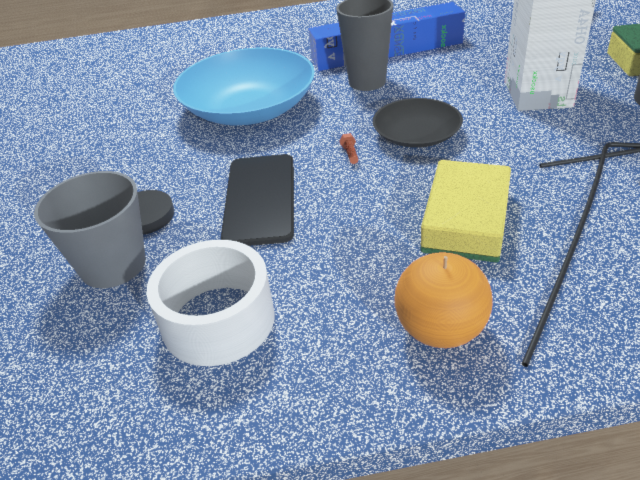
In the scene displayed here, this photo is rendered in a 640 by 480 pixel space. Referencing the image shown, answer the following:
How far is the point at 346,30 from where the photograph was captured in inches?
29.11

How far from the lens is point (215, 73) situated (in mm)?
811

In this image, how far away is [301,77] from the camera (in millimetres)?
781

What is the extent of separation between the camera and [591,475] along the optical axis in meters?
1.084

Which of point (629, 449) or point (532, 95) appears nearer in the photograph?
point (532, 95)

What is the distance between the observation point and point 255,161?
0.671m

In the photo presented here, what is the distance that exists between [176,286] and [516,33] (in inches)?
19.05

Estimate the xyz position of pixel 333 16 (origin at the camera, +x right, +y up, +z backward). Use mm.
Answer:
(22, 359, -988)

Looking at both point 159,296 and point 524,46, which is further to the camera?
point 524,46

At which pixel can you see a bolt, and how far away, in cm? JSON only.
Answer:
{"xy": [349, 147], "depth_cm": 66.9}

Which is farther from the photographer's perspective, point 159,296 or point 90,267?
point 90,267

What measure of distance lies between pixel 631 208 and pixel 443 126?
220 millimetres

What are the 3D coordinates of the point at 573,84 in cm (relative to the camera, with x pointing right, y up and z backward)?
(28.7, 17.6, -69.7)

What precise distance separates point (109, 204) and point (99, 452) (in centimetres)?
23.4

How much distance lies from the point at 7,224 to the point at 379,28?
46.8 cm

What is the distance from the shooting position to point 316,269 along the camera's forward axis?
1.792 feet

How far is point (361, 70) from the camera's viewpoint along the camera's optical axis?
769 millimetres

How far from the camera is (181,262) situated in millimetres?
504
